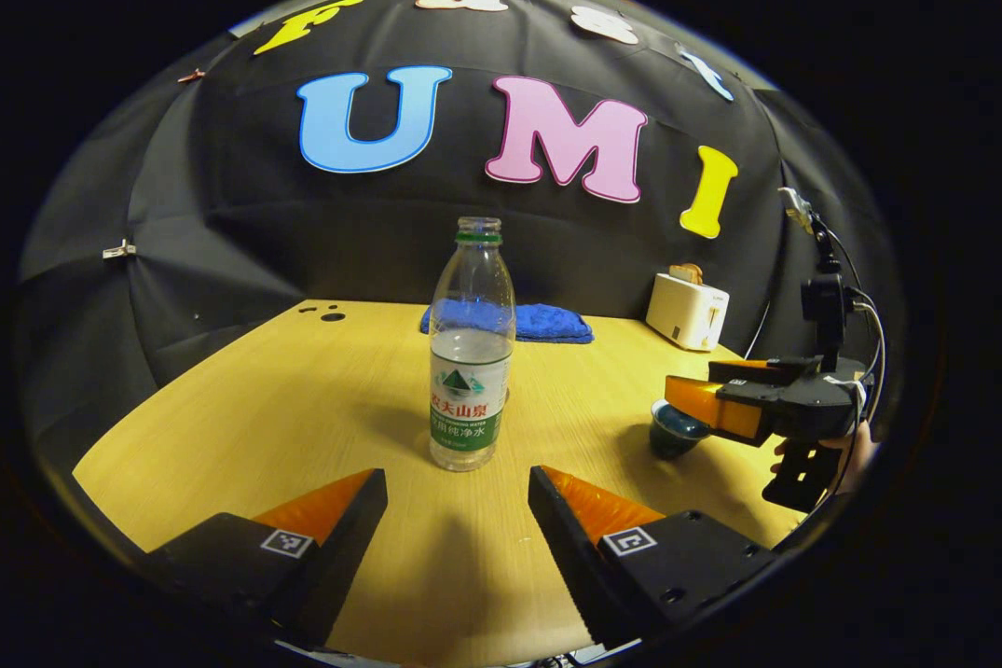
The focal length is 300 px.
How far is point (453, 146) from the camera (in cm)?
48.2
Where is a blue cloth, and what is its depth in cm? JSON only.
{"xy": [545, 324], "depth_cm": 58.5}
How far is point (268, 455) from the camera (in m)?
0.231
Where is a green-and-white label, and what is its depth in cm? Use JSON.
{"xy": [467, 384], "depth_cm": 20.6}
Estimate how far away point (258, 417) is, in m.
0.281
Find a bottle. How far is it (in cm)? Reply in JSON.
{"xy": [471, 328], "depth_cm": 19.5}
